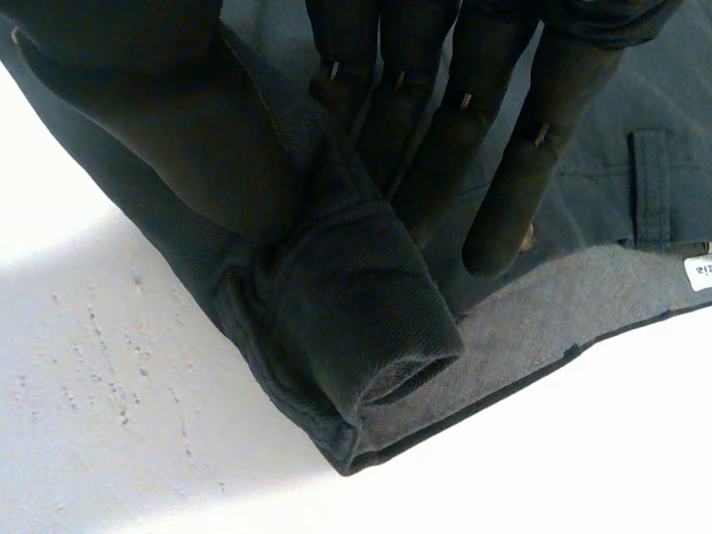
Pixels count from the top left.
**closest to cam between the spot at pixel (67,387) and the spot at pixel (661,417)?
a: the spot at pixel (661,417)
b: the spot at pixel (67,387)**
b

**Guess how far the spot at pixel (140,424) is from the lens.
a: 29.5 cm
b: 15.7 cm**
b

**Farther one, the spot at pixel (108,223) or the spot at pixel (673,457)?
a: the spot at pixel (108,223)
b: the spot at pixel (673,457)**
b

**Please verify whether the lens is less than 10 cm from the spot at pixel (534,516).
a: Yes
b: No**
b

